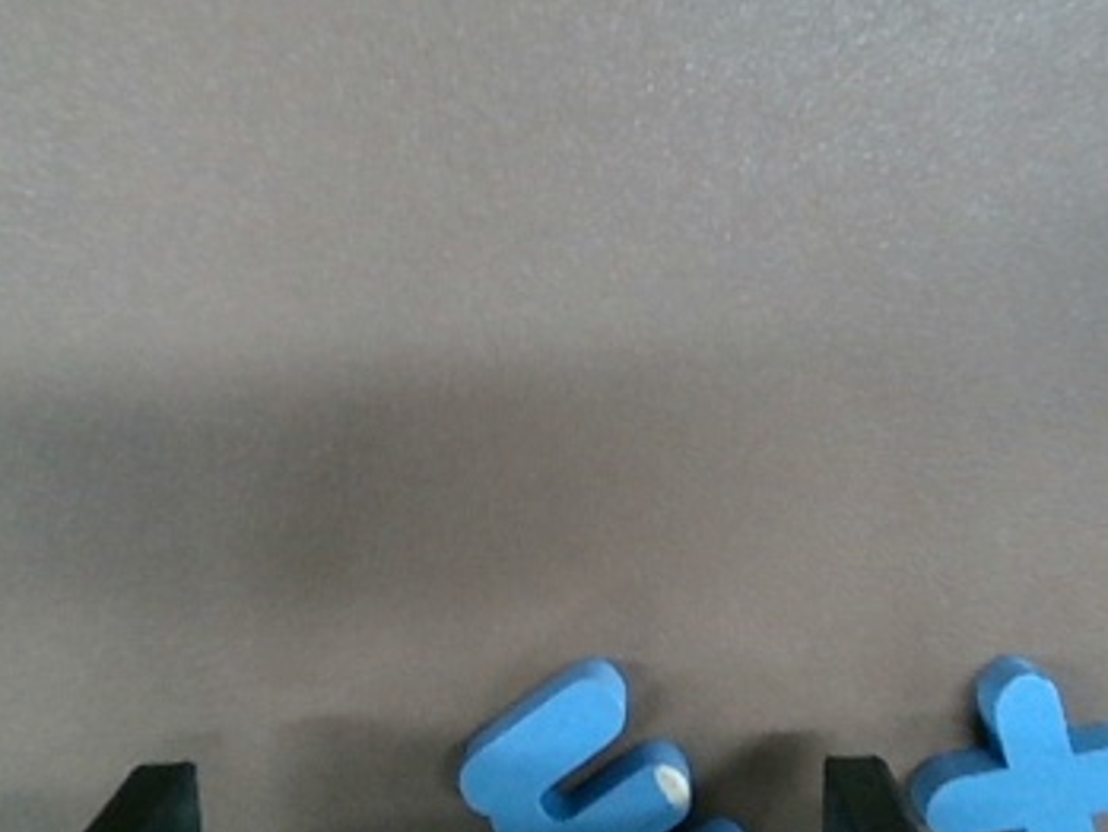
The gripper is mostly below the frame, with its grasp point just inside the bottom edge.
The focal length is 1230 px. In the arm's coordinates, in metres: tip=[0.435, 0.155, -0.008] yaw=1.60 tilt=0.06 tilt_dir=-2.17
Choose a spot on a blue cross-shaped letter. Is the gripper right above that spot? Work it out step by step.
Blue cross-shaped letter: pixel (1052, 776)
Going straight down, the gripper lands at: (510, 798)
Offset right in the image ≈ 0.069 m
Offset up in the image ≈ 0.005 m
Image right, in the arm's axes = (cos(yaw), sin(yaw)) = (cos(1.60), sin(1.60)) = (-0.029, 1.000)
Image up, in the arm's axes = (-sin(yaw), cos(yaw)) = (-1.000, -0.029)
Move = offset right × image right + offset up × image up = 0.069 × (-0.029, 1.000) + 0.005 × (-1.000, -0.029) = (-0.007, 0.069) m
Target = tip + move = (0.435, 0.155) + (-0.007, 0.069) = (0.428, 0.224) m
Length of the move = √((-0.007)² + 0.069²) = 0.069 m
Lined up (within 0.02 m)? 0.069 ≥ 0.02, so no
